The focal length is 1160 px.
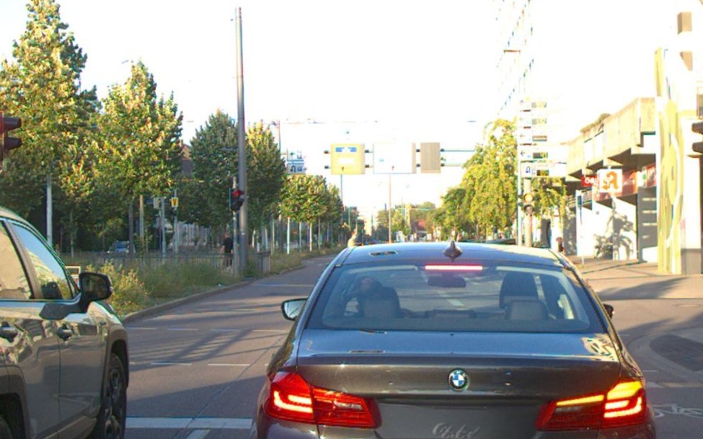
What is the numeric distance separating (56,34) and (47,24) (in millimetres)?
372

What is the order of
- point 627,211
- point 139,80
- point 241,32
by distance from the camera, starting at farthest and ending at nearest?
1. point 627,211
2. point 241,32
3. point 139,80

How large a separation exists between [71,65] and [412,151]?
49.3m

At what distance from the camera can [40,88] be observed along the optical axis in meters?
25.5

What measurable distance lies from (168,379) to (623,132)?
41.0m

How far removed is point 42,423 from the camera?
18.9 ft

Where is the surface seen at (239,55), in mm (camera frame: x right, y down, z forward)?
(-4331, -5994, 45057)

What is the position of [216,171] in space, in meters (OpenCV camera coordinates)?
(-5.93, -2.00, 51.64)

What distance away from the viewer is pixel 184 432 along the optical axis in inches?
360

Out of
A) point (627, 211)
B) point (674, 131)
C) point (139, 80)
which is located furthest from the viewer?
point (627, 211)

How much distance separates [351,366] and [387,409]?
0.21 meters

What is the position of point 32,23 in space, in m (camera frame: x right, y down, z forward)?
(-7.21, -4.22, 26.60)

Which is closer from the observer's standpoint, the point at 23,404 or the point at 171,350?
the point at 23,404

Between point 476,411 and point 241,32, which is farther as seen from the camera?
point 241,32

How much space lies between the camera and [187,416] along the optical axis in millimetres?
10027

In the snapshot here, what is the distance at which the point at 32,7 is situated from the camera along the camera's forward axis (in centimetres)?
2652

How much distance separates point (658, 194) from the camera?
45.3m

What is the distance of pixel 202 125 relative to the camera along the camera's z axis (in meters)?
52.1

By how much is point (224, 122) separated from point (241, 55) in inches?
291

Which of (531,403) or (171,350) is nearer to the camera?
(531,403)

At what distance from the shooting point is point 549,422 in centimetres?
455

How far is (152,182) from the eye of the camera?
34.8 metres

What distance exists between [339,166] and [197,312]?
5248cm
